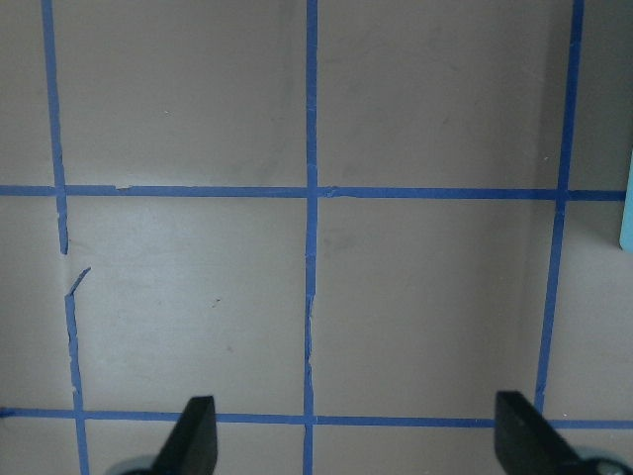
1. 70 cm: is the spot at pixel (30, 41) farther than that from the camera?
no
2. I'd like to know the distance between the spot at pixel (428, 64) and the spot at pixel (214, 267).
28 cm
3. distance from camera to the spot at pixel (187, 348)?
48 cm
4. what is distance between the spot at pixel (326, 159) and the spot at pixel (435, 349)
22 cm
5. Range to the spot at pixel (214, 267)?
46 cm
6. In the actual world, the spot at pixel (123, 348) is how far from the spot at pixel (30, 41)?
31 cm
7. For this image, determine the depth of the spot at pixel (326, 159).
44 cm
